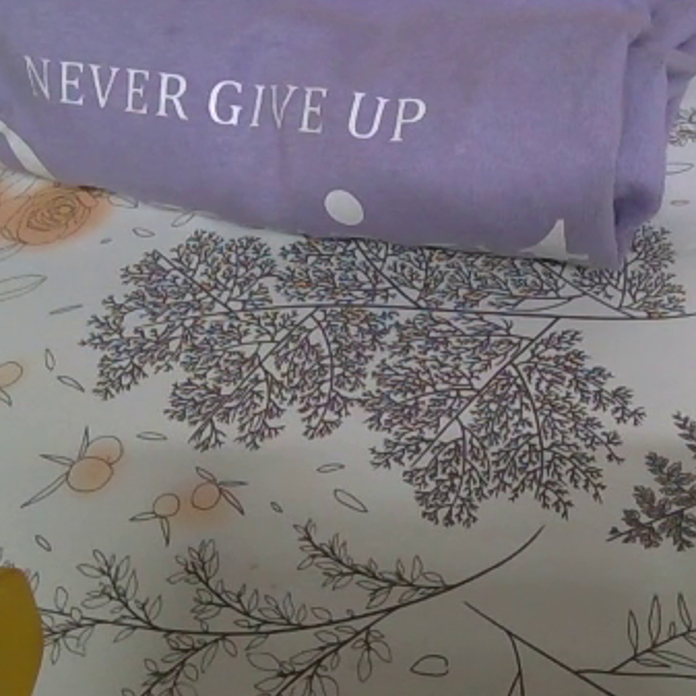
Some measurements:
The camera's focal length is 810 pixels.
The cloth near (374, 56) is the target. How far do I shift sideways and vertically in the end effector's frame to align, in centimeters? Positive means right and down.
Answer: [-1.4, -4.0]
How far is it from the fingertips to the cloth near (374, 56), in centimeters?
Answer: 14.3
